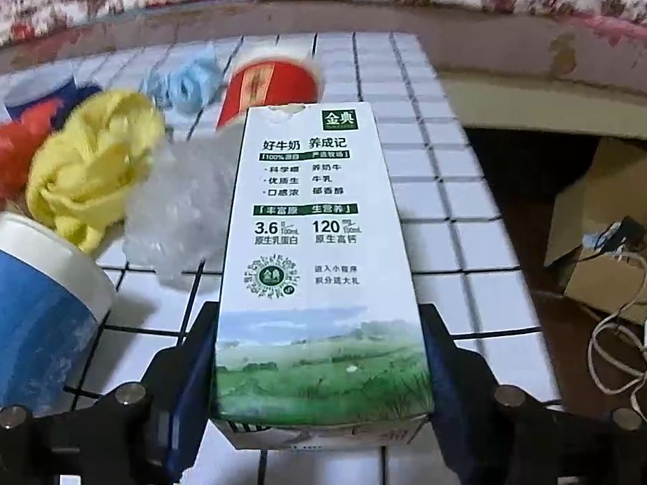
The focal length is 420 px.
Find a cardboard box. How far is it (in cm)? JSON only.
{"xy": [321, 352], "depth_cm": 9.6}
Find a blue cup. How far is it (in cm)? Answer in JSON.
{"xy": [33, 306], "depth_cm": 13.5}
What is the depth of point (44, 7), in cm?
51.8
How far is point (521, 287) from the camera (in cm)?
19.1
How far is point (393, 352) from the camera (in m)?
0.096
